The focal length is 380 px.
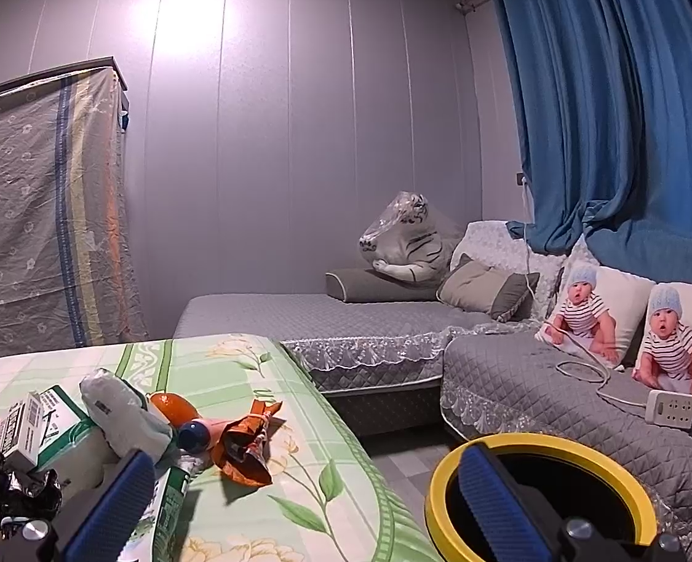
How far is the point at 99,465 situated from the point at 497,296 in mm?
1672

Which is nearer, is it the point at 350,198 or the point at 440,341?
the point at 440,341

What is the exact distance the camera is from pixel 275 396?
47.5 cm

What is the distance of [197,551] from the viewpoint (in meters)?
0.20

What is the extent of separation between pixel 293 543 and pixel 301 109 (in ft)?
7.14

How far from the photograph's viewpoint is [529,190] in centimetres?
207.2

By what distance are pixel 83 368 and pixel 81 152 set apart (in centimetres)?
111.7

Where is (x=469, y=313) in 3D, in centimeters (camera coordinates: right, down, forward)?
(57.8, 13.8, 169.7)

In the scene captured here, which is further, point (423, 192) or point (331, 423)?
point (423, 192)

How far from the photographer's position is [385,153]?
7.368 feet

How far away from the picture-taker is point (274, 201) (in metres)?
2.04

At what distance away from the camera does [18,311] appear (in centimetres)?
112.7

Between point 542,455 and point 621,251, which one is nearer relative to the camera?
point 542,455

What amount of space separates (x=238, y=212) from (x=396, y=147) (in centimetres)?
104.7

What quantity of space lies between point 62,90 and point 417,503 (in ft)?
6.79

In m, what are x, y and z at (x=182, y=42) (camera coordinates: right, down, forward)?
(-0.874, -1.435, 1.728)

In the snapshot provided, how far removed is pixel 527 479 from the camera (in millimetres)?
406

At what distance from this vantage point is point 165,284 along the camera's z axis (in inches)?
73.47

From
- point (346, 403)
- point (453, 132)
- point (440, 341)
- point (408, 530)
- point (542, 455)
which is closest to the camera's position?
point (408, 530)

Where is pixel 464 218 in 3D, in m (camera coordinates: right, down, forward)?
(0.819, -0.448, 2.509)

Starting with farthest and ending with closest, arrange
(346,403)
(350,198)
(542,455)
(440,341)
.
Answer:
(350,198) > (440,341) > (346,403) > (542,455)

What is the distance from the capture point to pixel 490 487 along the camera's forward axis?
0.09 m

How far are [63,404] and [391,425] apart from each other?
119.4 cm
